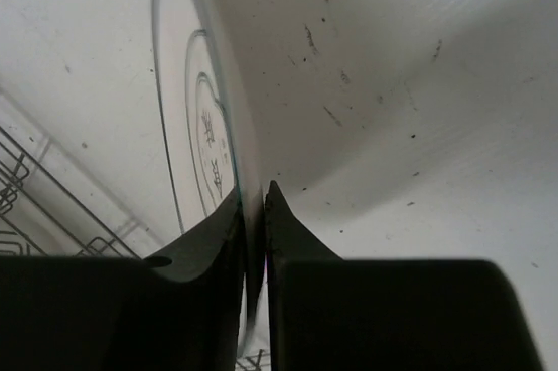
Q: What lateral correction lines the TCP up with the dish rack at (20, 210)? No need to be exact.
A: 30 centimeters left
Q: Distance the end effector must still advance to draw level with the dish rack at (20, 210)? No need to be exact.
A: 15 centimeters
